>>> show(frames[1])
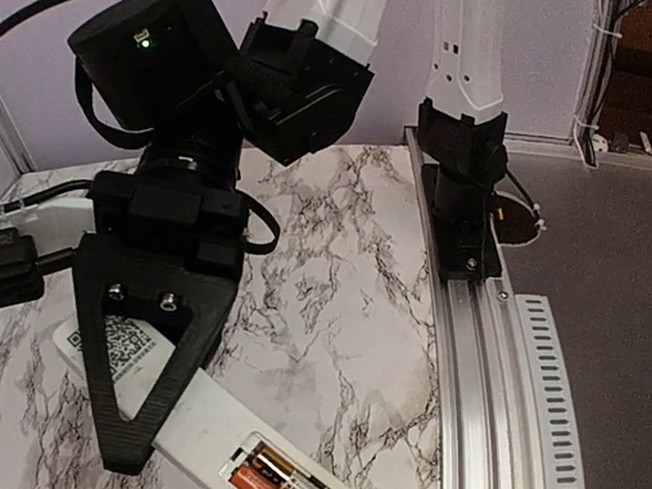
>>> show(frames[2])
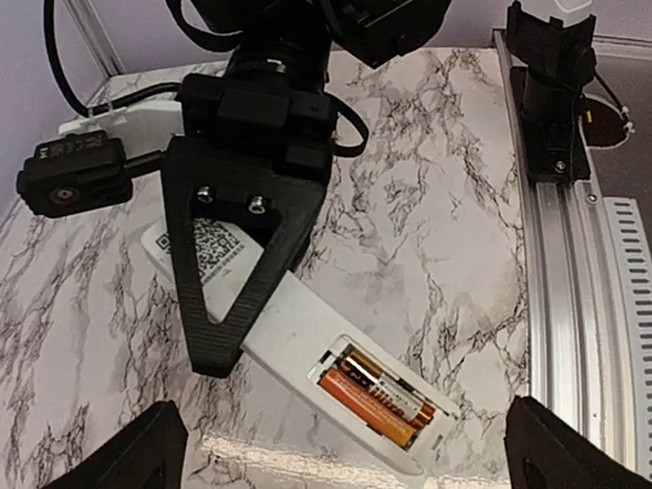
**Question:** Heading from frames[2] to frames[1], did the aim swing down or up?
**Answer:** Up

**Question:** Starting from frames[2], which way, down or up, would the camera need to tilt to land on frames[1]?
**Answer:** Up

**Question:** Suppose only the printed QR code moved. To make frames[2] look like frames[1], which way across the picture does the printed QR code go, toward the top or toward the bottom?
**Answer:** Toward the bottom

